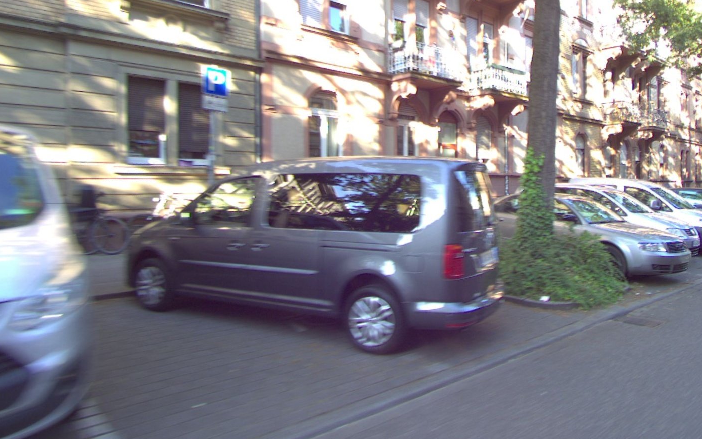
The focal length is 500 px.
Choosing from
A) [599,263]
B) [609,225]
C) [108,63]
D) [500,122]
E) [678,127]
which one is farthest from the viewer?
[678,127]

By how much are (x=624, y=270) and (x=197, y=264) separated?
6.44 metres

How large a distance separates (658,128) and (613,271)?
78.5 feet

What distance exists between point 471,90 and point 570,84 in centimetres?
721

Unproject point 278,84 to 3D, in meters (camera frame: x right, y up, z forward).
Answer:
(-1.80, 3.23, 12.39)

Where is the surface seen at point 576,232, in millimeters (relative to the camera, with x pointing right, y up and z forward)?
(3974, -219, 8513)

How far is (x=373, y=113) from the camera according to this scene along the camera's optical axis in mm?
14286

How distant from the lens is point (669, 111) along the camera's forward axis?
85.9 ft

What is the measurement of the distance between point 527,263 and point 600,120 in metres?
19.2

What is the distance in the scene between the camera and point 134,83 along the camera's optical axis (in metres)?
10.6

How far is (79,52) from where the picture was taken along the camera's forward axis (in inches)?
386

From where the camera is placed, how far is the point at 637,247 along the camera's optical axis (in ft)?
25.4

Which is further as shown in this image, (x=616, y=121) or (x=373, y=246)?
(x=616, y=121)

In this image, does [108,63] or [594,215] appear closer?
[594,215]

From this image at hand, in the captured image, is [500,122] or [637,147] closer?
[500,122]

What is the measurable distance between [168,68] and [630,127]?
74.3ft

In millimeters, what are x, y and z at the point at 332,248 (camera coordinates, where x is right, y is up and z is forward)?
(-171, -263, 4866)

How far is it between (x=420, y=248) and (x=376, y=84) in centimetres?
1069

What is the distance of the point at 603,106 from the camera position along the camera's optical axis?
23.2 m

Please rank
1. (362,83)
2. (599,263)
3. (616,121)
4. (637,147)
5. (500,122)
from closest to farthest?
(599,263), (362,83), (500,122), (616,121), (637,147)

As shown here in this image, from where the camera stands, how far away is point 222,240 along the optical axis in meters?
5.59

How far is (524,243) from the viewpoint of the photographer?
7.47m

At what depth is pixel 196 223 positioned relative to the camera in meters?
5.86
